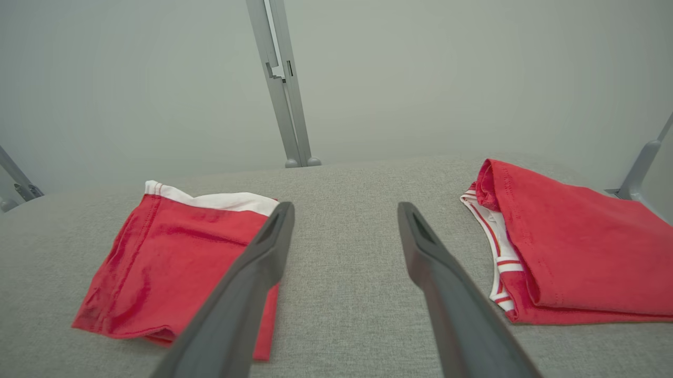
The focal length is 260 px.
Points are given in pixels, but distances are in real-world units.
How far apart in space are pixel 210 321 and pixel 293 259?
0.725ft

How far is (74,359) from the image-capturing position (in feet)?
0.698

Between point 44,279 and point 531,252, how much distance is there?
1.732 ft

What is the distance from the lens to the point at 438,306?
0.069 meters

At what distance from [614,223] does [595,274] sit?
7.0 centimetres

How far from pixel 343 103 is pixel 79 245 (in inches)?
22.61

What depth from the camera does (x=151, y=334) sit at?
18.6 centimetres

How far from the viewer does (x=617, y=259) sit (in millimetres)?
212

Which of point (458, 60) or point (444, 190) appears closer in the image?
point (444, 190)

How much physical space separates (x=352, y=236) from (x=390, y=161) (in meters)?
0.198

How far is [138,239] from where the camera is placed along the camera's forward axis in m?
0.245

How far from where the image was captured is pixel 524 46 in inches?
22.27

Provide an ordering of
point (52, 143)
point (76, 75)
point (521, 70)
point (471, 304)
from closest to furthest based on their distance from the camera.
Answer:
1. point (471, 304)
2. point (521, 70)
3. point (76, 75)
4. point (52, 143)

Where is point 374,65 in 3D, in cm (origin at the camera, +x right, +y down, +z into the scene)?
(9.4, -28.7, 61.3)

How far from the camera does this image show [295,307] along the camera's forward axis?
0.761ft

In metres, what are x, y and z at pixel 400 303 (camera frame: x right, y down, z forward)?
(0.058, 0.102, 0.225)

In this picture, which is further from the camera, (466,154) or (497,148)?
(497,148)

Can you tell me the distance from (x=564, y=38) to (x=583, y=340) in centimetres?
65.7

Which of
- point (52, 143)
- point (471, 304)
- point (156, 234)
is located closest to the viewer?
point (471, 304)

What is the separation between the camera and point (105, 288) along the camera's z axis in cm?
19.8

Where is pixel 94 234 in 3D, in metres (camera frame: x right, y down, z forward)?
(-0.336, 0.067, 0.352)

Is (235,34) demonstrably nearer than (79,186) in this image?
Yes

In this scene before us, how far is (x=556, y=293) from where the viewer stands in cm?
19.5
